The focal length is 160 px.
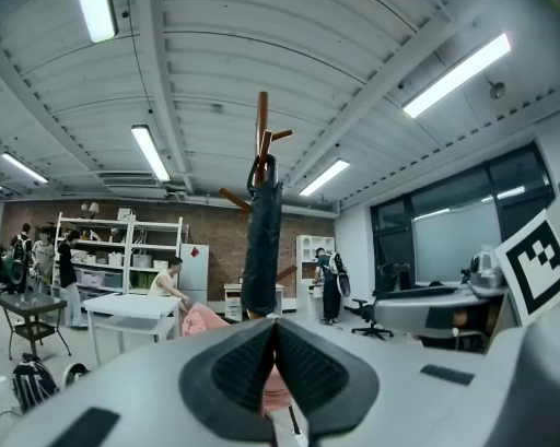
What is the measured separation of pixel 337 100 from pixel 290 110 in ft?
1.656

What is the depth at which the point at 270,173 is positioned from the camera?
0.350m

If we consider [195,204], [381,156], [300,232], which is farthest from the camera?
[300,232]

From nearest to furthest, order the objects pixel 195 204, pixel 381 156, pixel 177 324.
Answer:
pixel 177 324, pixel 381 156, pixel 195 204

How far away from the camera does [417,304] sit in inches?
4.03

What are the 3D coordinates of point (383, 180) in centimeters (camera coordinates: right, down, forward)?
(202.8, -86.7, 295.0)

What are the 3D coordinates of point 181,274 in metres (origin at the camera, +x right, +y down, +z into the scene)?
(-1.636, 0.830, 2.366)

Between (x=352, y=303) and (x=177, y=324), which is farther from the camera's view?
(x=352, y=303)

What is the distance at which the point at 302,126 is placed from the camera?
1851mm

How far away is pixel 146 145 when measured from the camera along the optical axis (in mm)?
1450

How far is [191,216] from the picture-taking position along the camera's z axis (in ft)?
10.299

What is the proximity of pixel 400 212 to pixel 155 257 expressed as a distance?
487.3 cm

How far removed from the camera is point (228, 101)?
4.799ft

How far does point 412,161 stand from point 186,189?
4070 mm

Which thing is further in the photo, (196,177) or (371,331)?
(196,177)

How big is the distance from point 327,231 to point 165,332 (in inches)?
158.79

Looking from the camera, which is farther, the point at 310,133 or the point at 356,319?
the point at 356,319

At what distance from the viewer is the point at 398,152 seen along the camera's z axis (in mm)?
2134

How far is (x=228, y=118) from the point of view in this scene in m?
1.690

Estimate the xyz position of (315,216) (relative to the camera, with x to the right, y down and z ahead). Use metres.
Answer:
(0.924, -0.177, 4.247)

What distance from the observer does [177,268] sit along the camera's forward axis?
2.045 m

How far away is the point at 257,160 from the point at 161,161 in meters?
2.121

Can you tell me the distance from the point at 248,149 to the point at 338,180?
1810mm
